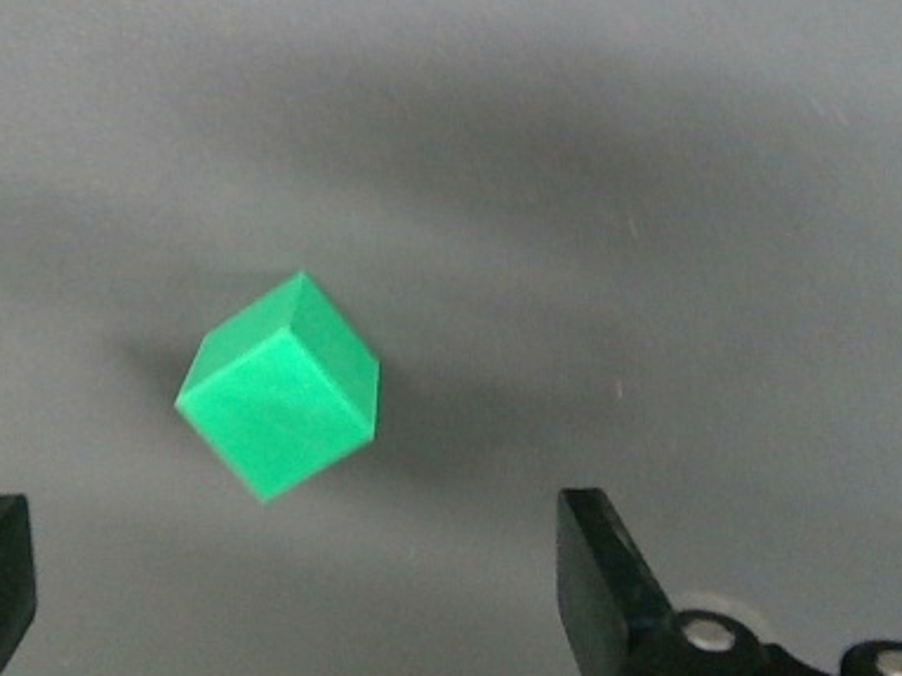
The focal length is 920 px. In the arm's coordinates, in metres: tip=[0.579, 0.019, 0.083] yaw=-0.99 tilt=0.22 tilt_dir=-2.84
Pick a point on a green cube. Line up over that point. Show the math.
Green cube: pixel (276, 387)
Spot straight below the gripper: (325, 406)
Offset right in the picture ≈ -0.012 m
Offset up in the picture ≈ 0.004 m
Picture right, in the arm's axes = (cos(yaw), sin(yaw)) = (cos(-0.99), sin(-0.99)) = (0.549, -0.836)
Picture up, in the arm's axes = (-sin(yaw), cos(yaw)) = (0.836, 0.549)
Move = offset right · picture right + offset up · picture up = -0.012 · (0.549, -0.836) + 0.004 · (0.836, 0.549) = (-0.003, 0.012) m
Target = tip + move = (0.579, 0.019) + (-0.003, 0.012) = (0.576, 0.031) m
Distance to move = √((-0.003)² + 0.012²) = 0.012 m
Lined up before the move (within 0.02 m)? 0.012 < 0.02, so yes
